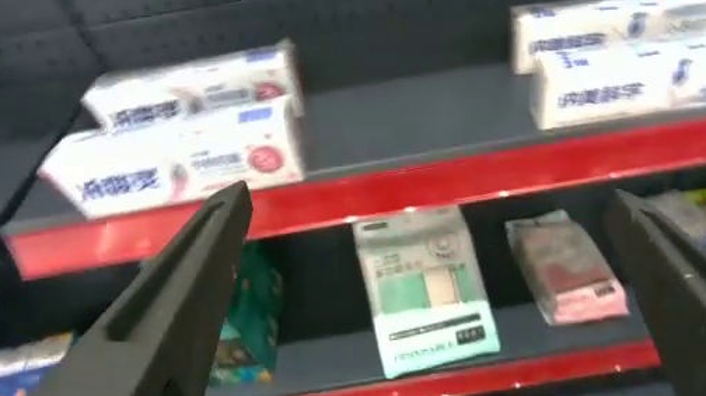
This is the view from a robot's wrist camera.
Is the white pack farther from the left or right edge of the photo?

left

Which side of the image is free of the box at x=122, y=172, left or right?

right

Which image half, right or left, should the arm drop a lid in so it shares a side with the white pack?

right

